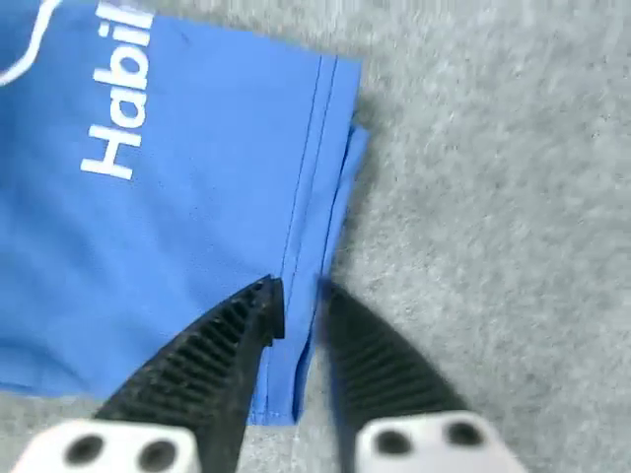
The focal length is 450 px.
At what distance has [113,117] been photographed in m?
0.18

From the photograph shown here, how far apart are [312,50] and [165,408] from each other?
159 millimetres

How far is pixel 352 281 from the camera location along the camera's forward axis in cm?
21.0

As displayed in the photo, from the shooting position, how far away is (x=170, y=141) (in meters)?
0.18

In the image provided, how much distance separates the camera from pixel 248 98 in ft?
0.59

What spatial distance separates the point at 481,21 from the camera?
0.20 meters

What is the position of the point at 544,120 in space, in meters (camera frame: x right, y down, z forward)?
(0.106, -0.050, 0.204)

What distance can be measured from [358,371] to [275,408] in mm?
112

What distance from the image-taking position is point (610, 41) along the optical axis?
0.20 m

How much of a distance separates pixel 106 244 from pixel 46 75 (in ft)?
0.23

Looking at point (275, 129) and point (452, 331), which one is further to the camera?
point (452, 331)

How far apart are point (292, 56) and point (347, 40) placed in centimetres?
3.1

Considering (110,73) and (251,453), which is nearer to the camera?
(110,73)

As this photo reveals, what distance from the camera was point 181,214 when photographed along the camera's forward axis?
0.599ft

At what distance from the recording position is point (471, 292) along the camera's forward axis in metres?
0.21

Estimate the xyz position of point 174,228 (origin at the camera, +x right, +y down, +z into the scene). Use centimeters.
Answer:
(-5.6, -0.1, 18.3)

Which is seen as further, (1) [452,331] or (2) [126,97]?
(1) [452,331]

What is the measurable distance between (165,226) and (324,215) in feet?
0.21

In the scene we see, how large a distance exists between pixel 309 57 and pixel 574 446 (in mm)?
230

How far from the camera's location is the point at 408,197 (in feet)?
0.67

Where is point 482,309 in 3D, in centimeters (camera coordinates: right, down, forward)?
(8.2, 3.8, 21.5)
